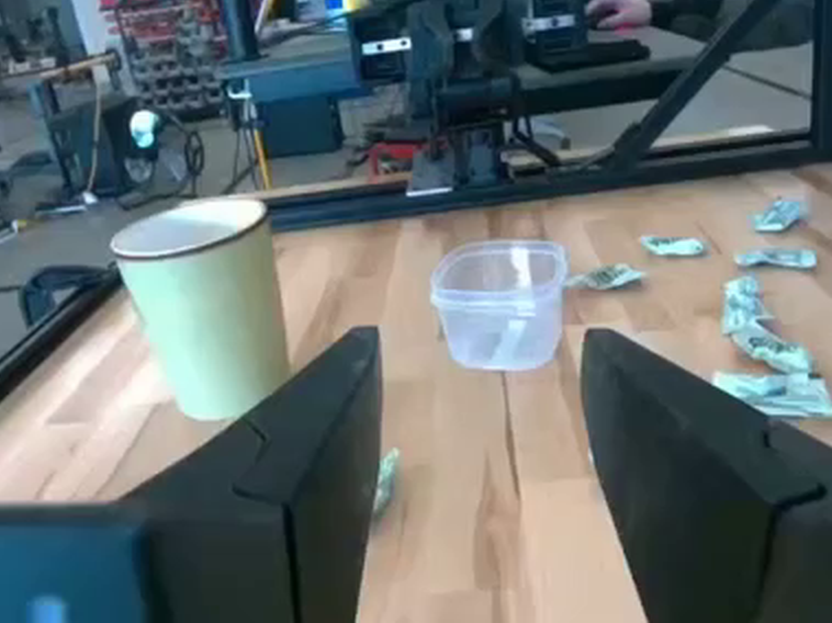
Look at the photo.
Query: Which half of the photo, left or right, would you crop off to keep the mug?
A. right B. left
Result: A
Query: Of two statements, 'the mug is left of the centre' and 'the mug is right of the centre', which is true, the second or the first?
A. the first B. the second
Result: A
